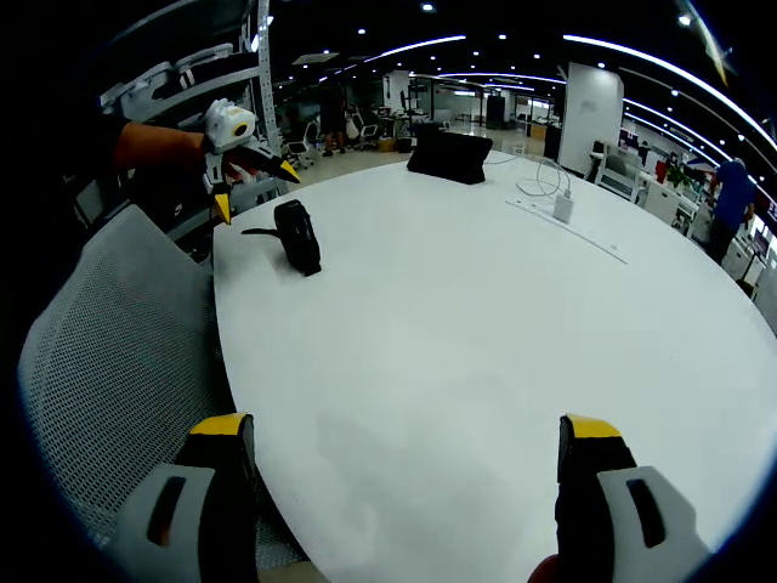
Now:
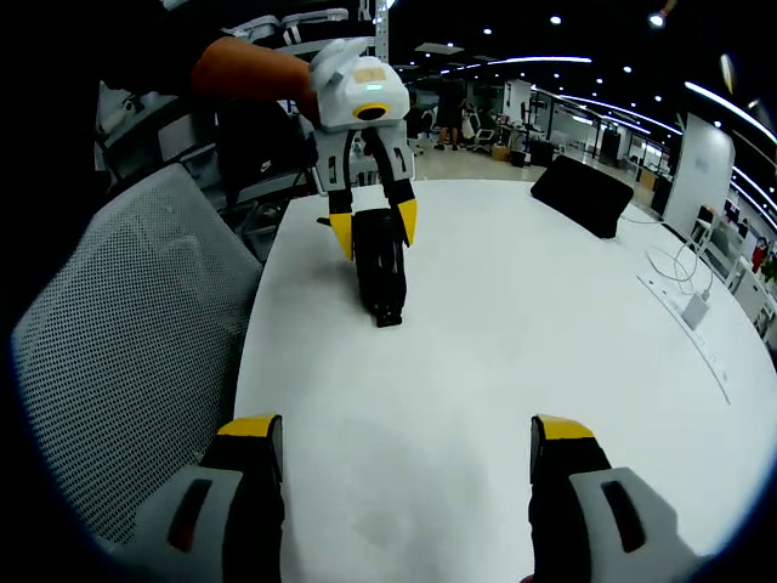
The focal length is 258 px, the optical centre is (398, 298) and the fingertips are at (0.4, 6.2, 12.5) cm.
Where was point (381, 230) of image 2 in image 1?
[293, 211]
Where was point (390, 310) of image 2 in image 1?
[312, 266]
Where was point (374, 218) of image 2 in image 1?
[286, 206]
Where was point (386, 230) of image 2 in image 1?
[296, 211]
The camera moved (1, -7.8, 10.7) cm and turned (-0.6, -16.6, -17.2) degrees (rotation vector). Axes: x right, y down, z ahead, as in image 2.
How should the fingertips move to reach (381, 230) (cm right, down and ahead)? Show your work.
Same point in image 1: (293, 211)
Lens distortion: too large to triangulate
Estimated depth ≈ 22.2 cm
Right of the camera ≈ -1.5 cm
Down from the camera ≈ -6.0 cm
Offset = (right, down, depth) − fingertips = (-1.5, -6.0, 22.2) − (0.4, 6.2, 12.5) = (-1.9, -12.2, 9.7) cm
Between the fingers? no
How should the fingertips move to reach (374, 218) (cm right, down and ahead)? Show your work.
Same point in image 1: (286, 206)
Lens distortion: too large to triangulate
Estimated depth ≈ 22.7 cm
Right of the camera ≈ -2.2 cm
Down from the camera ≈ -7.4 cm
Offset = (right, down, depth) − fingertips = (-2.2, -7.4, 22.7) − (0.4, 6.2, 12.5) = (-2.6, -13.6, 10.2) cm
Between the fingers? no
